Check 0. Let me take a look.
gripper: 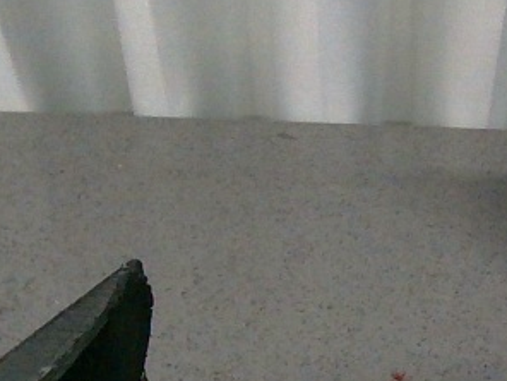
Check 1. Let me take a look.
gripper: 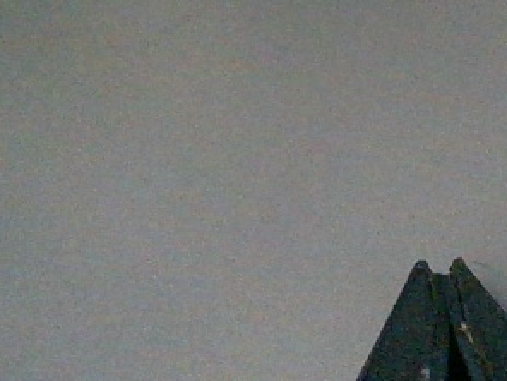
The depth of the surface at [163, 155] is 16 centimeters.
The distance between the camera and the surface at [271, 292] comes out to 14 centimeters.
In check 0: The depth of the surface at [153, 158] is 60 centimeters.
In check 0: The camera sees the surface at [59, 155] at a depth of 61 centimeters.
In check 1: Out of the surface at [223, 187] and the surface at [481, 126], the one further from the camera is the surface at [223, 187].
